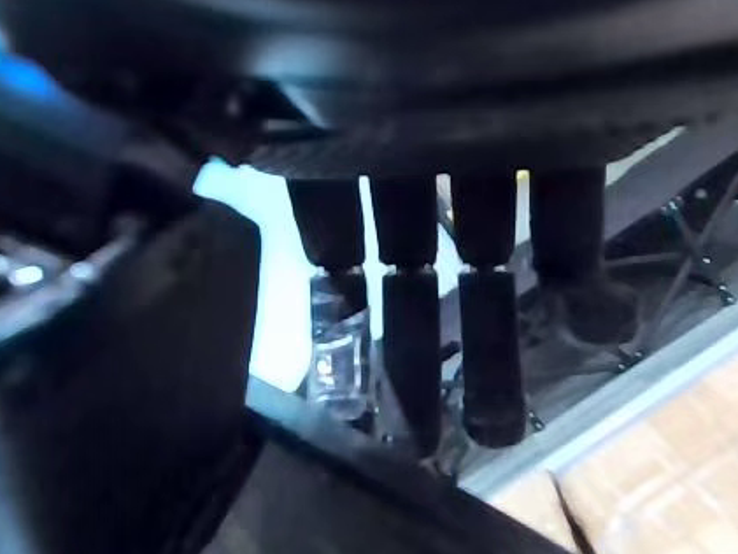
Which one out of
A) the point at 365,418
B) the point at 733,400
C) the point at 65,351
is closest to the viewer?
the point at 65,351

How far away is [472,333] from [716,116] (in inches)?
2.64

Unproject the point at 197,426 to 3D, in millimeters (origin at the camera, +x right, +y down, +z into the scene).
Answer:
(-20, 18, 62)

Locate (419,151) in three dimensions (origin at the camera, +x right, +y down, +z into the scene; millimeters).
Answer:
(6, -15, 66)

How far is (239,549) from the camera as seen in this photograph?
0.072 meters

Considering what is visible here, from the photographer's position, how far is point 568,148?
6.6 cm

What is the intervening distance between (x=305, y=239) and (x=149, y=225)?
0.227 feet

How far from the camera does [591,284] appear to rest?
11.5 centimetres

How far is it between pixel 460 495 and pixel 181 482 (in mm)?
34

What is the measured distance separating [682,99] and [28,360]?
69 millimetres

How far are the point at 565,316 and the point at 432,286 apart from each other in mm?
31

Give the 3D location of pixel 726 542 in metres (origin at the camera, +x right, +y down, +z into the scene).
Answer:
(0.168, 0.125, 0.238)

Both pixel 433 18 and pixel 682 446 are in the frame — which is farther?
pixel 682 446

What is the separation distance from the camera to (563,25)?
0.158 ft

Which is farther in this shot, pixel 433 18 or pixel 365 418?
pixel 365 418

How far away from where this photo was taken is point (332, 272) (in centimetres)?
12.2

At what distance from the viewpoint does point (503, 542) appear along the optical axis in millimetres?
61

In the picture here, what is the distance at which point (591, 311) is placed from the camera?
0.115 meters

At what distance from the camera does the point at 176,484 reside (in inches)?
2.50

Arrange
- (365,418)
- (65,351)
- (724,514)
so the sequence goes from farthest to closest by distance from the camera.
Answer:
(724,514)
(365,418)
(65,351)

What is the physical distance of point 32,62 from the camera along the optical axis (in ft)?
0.174

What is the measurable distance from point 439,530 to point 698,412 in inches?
12.60
